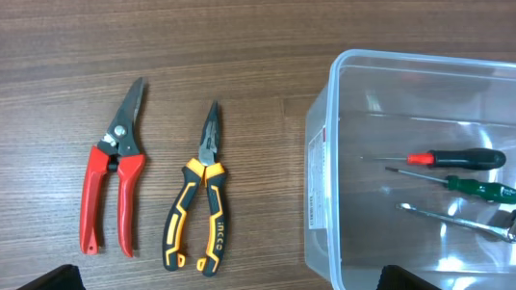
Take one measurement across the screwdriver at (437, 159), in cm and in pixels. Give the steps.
Real size ≈ 13.3 cm
Edges: (374, 159), (505, 159)
Apparent size = 505 − 374 = 131 px
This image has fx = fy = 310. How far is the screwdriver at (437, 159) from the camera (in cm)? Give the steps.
Distance from the camera = focal length × real size / apparent size = 310 × 13.3 / 131 = 31.5 cm
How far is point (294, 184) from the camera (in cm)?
31.2
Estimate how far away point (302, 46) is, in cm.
33.9
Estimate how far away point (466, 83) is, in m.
0.263
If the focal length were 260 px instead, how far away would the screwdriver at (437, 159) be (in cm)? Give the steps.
Distance from the camera = focal length × real size / apparent size = 260 × 13.3 / 131 = 26.4 cm
